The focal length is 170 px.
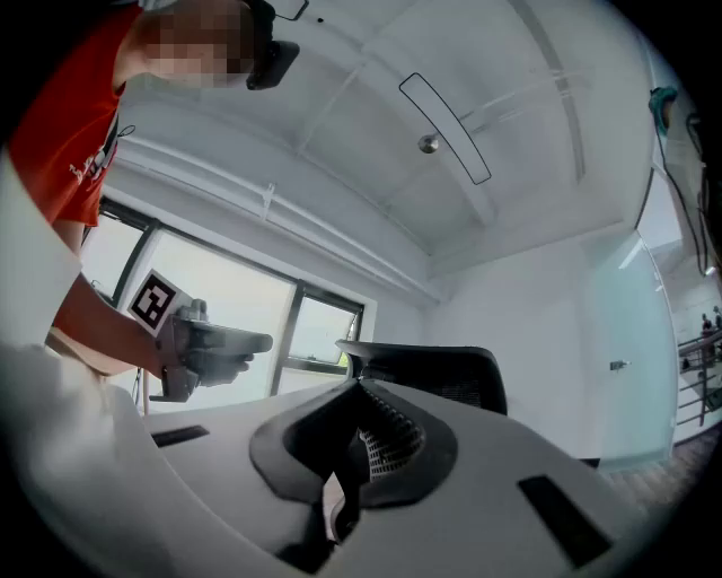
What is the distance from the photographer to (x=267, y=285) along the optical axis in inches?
64.30

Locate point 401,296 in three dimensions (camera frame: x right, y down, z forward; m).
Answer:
(0.590, 0.119, 2.536)

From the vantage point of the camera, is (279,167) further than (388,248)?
No

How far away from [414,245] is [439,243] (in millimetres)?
589

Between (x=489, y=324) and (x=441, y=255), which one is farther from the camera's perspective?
(x=441, y=255)

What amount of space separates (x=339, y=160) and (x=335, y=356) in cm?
257.1

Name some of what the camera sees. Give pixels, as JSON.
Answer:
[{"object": "back panel", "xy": [439, 374]}]

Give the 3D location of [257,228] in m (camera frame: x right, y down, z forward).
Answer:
(-1.045, -0.601, 1.504)

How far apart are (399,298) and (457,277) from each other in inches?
40.84

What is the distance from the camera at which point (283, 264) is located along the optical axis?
64.32 inches

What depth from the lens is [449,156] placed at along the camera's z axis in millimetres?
1691

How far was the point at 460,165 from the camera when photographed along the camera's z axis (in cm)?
175.1

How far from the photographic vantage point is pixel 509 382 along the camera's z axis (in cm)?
147.5

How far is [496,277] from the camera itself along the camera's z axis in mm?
2034

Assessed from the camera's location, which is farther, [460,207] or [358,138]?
[460,207]

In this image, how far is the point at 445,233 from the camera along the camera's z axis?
288.0 centimetres

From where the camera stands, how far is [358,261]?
1.843 m

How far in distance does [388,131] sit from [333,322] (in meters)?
2.473
